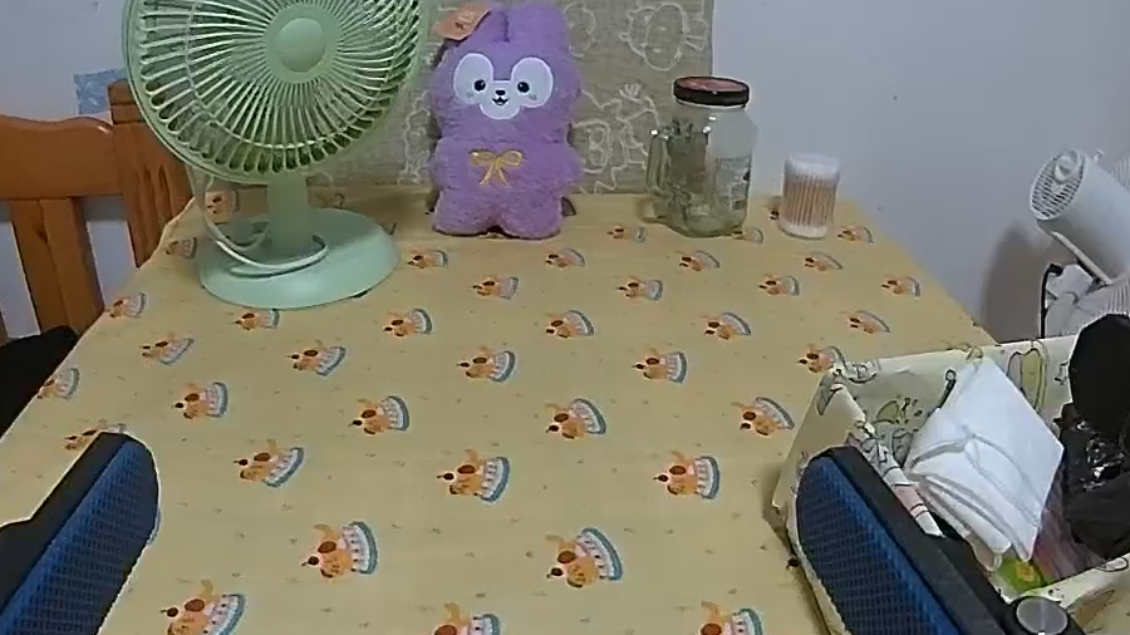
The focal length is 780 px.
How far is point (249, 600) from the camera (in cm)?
31.6
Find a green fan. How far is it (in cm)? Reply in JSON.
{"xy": [276, 84], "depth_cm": 48.3}
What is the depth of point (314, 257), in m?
0.615
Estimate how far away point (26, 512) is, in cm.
35.4
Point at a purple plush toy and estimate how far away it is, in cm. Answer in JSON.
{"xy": [504, 139], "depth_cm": 68.4}
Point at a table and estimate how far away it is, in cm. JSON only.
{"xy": [463, 472], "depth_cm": 40.7}
